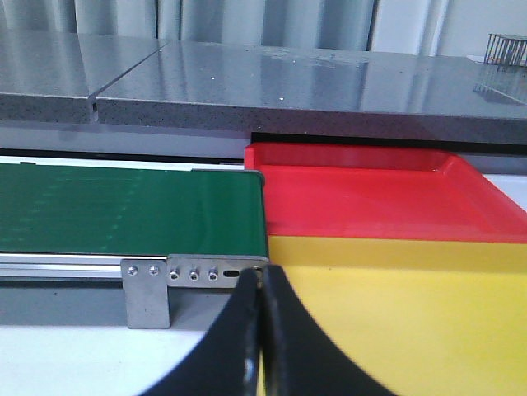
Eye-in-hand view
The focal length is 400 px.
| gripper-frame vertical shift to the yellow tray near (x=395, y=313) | Down: 6.2 inches. |
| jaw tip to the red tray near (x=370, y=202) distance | 17.5 inches. |
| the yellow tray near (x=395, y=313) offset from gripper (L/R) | Right: 4.5 inches. |
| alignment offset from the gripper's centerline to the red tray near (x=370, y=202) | Right: 5.5 inches; down: 5.3 inches. |
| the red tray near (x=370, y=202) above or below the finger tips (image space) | Above. |
